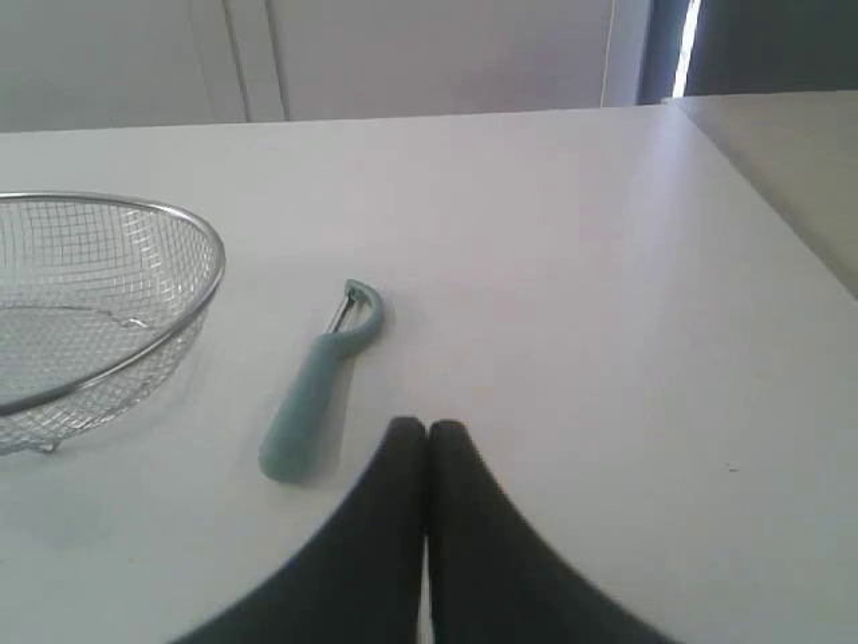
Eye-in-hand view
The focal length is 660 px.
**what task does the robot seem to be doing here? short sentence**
It looks like the gripper is about to pick up the green-handled tool, maybe to put it in the wire basket.

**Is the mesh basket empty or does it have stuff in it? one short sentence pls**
The part of the basket in view looks empty.

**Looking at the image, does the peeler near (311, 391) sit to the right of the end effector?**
No

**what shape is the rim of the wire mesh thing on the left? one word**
Round

